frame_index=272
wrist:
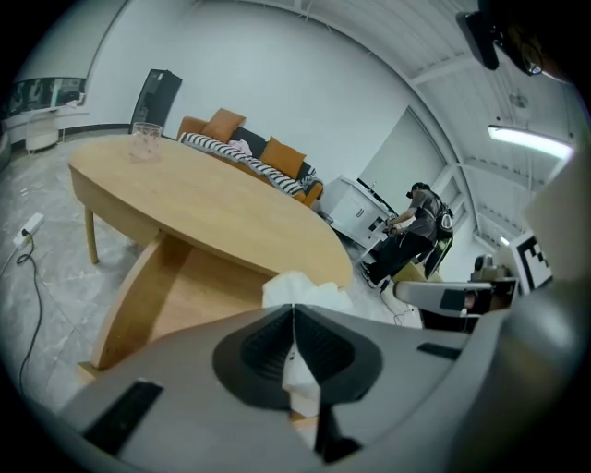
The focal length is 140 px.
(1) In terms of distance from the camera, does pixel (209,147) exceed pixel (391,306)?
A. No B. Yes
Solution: A
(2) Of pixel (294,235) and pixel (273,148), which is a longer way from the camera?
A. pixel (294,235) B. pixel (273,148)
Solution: B
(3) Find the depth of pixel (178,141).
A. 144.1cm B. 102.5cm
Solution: B
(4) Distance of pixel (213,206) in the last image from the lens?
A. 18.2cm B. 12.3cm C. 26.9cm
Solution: C
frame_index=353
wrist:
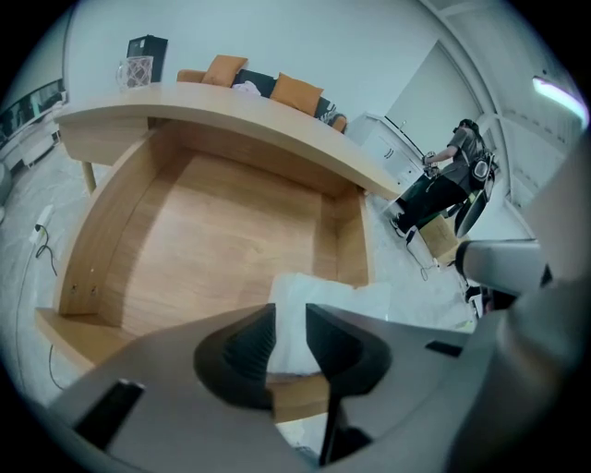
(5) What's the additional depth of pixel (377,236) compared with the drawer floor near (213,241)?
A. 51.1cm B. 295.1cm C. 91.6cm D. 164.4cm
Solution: C
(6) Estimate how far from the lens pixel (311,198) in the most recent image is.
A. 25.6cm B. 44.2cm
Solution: A
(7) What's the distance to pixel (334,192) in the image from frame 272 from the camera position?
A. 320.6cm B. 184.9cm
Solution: B
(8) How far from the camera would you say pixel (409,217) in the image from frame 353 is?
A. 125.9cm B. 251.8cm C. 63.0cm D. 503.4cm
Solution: A
